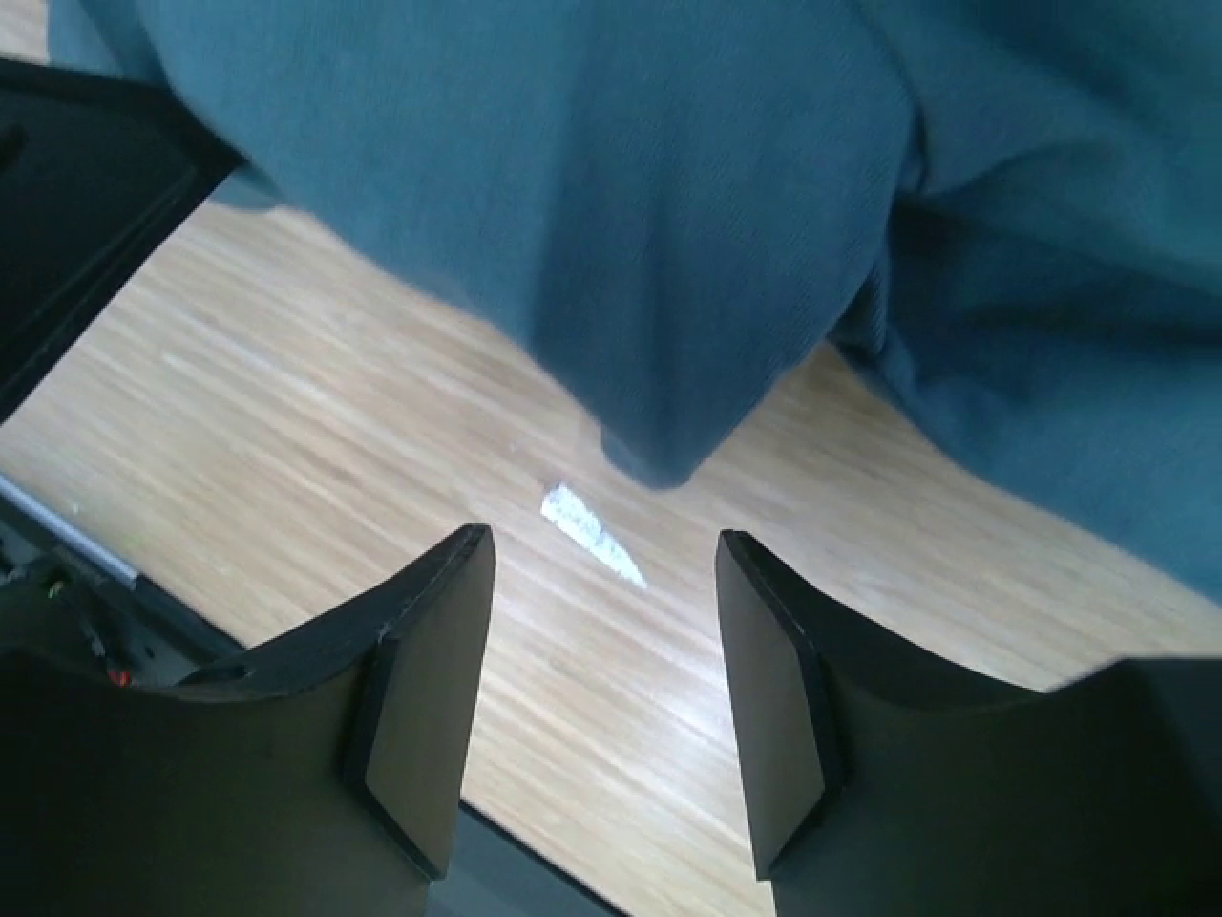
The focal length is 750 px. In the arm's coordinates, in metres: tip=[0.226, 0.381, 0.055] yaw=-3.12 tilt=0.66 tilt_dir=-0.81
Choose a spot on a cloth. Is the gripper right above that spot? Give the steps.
Cloth: pixel (676, 191)
Going straight down, the gripper lands at: (676, 477)
Offset right in the image ≈ 0.021 m
Offset up in the image ≈ 0.070 m
Image right, in the arm's axes = (cos(yaw), sin(yaw)) = (cos(-3.12), sin(-3.12)) = (-1.000, -0.022)
Image up, in the arm's axes = (-sin(yaw), cos(yaw)) = (0.022, -1.000)
Move = offset right · image right + offset up · image up = 0.021 · (-1.000, -0.022) + 0.070 · (0.022, -1.000) = (-0.019, -0.070) m
Goal = tip + move = (0.226, 0.381) + (-0.019, -0.070) = (0.207, 0.311) m
Length of the move = √((-0.019)² + (-0.070)²) = 0.073 m
Lined up (within 0.02 m)? 0.073 ≥ 0.02, so no
